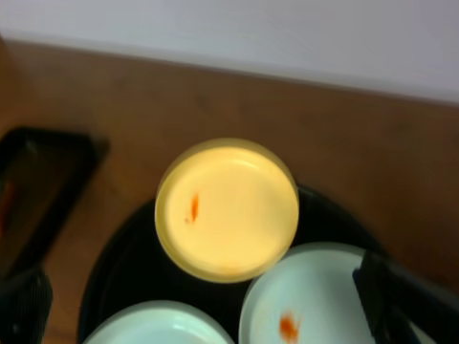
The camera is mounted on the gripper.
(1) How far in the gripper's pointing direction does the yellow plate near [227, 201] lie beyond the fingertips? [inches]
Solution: 11.7 in
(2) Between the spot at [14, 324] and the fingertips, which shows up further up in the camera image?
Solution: the fingertips
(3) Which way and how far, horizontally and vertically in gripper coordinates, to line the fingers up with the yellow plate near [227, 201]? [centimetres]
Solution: right: 4.1 cm, down: 14.2 cm
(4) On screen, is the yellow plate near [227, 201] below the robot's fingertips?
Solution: no
